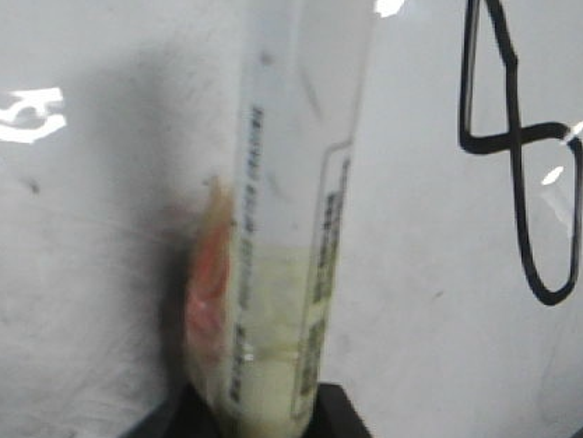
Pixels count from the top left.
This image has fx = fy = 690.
[request] how far away is the spot at pixel <485, 38> from the camera in this shot
(Unit: millimeters)
[reply] 160 mm.
[request] I'd like the distance from the camera to the spot at pixel <348, 248>. (Unit: millimeters)
[reply] 145 mm.
[request] Estimate the distance that separates the spot at pixel <45, 171> and the spot at pixel <348, 248>. (Unit: millimeters)
[reply] 66 mm.
[request] Taking depth into account, what's the distance between the spot at pixel <81, 384> and the spot at pixel <209, 210>, in millimeters?
[reply] 36 mm.
[request] Give the 3D distance separating the spot at pixel <379, 154> and the spot at pixel <485, 38>. (Unit: millimeters)
[reply] 40 mm.
[request] Answer this for the image: the spot at pixel <209, 210> closer to the camera than the spot at pixel <427, 300>? Return a boolean.
[reply] True
[request] What depth does the camera see the spot at pixel <379, 154> at, in millimeters?
[reply] 146 mm.
